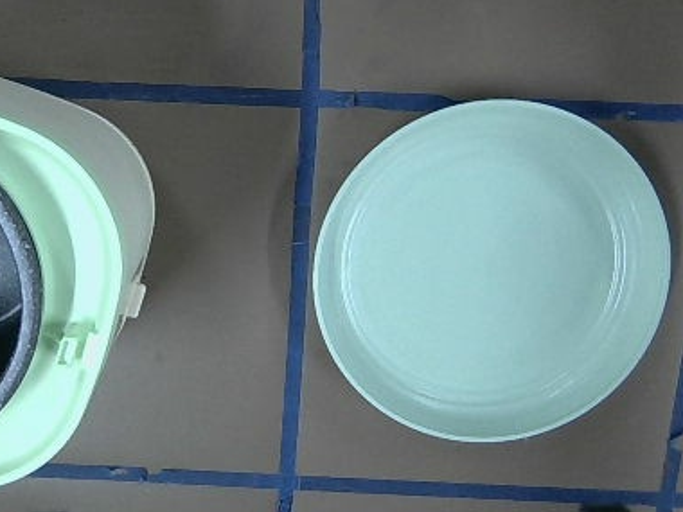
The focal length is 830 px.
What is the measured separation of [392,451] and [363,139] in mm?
196

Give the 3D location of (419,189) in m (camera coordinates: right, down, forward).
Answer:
(0.044, -0.038, 0.474)

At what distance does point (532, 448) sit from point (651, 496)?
0.271 ft

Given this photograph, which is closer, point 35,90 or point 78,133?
point 78,133

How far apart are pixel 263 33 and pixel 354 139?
0.08 metres

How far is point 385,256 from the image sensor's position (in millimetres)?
482

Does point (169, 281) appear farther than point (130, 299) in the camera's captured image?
Yes

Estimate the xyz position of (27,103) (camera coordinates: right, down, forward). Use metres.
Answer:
(-0.144, -0.070, 0.369)

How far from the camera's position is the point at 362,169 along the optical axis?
46.0 centimetres

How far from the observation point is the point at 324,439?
0.52 meters

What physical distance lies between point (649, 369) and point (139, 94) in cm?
34.5

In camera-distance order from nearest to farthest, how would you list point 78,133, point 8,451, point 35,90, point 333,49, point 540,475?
1. point 8,451
2. point 78,133
3. point 35,90
4. point 333,49
5. point 540,475

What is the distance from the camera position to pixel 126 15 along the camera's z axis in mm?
450

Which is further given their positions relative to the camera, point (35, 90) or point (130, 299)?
point (35, 90)

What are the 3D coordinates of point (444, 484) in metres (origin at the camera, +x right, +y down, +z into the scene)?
(0.064, 0.143, 0.535)

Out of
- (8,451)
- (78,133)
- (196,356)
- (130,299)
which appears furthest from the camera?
(196,356)

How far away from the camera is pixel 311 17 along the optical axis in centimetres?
45.8

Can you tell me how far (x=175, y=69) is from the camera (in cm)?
46.0

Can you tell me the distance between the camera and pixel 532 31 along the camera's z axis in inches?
18.44

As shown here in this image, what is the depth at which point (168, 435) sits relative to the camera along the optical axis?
1.690ft

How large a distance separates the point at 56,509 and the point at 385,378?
0.23 metres

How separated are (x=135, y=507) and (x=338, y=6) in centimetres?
33.3

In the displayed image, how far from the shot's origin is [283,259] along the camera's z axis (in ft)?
1.61
